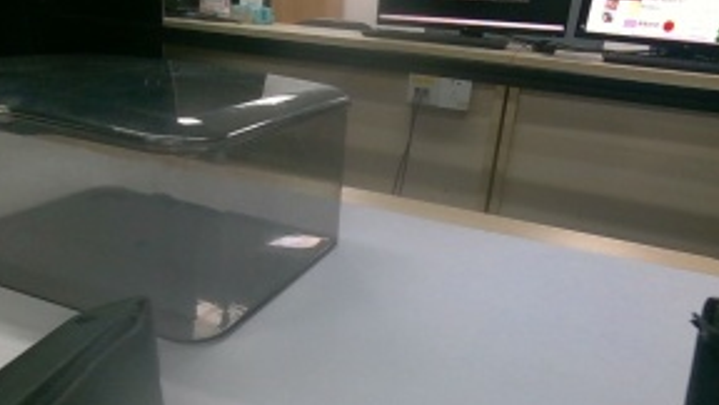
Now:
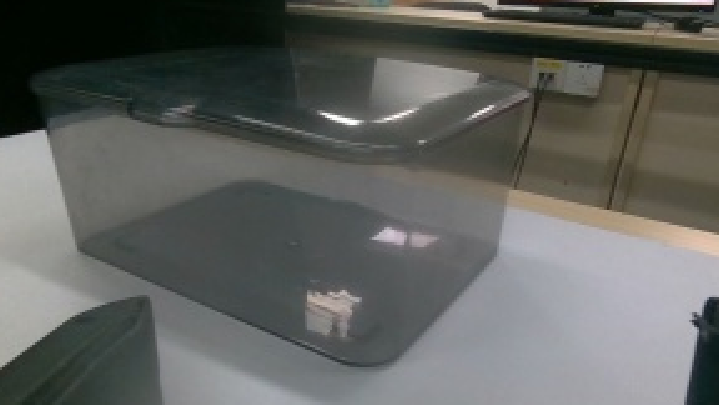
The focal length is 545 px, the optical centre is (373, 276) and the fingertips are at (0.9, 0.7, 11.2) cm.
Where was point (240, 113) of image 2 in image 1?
[58, 111]
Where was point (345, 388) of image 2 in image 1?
[176, 362]
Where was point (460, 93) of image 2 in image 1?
[280, 95]
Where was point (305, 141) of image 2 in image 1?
[117, 135]
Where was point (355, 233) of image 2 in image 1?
[181, 225]
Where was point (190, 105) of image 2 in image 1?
[9, 104]
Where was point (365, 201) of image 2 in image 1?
[178, 191]
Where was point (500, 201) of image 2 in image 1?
[335, 196]
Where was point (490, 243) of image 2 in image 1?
[327, 234]
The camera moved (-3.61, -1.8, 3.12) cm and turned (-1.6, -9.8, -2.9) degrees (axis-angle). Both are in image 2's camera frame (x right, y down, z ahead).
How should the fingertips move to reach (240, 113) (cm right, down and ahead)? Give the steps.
Same point in image 1: (58, 111)
Lens distortion: small
Corrected for the turn = (58, 111) rotated by (1.6, 9.8, 2.9) degrees = (178, 95)
Parallax in x = 178 - 240 = -62 px
Pixels from centre = 178 - 373 = -195 px
Depth = (focal length × move right - pixels from centre × move ahead) / parallax = (545 × (-3.61) - (-195) × 3.12) / (-62) = (-1967.45 - (-608.4)) / (-62) = -1359.05 / (-62) = 21.9 cm
Right of the camera = (x - centre x) × depth / focal length = (240 - 373) × 21.9 / 545 = -5.3 cm
Down from the camera = (y - centre y) × depth / focal length = (113 - 276) × 21.9 / 545 = -6.5 cm
From the fingertips = (right, down, depth) - fingertips = (-5.3, -6.5, 21.9) - (0.9, 0.7, 11.2) = (-6.2, -7.2, 10.7) cm
Between the fingers? no
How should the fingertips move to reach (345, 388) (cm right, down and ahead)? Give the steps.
Same point in image 1: (176, 362)
Lens distortion: small
Corrected for the turn = (176, 362) rotated by (1.6, 9.8, 2.9) degrees = (273, 336)
Parallax in x = 273 - 345 = -72 px
Pixels from centre = 273 - 373 = -100 px
Depth = (focal length × move right - pixels from centre × move ahead) / parallax = (545 × (-3.61) - (-100) × 3.12) / (-72) = (-1967.45 - (-312)) / (-72) = -1655.45 / (-72) = 23.0 cm
Right of the camera = (x - centre x) × depth / focal length = (345 - 373) × 23.0 / 545 = -1.2 cm
Down from the camera = (y - centre y) × depth / focal length = (388 - 276) × 23.0 / 545 = 4.7 cm
From the fingertips = (right, down, depth) - fingertips = (-1.2, 4.7, 23.0) - (0.9, 0.7, 11.2) = (-2.1, 4.0, 11.8) cm
Between the fingers? no
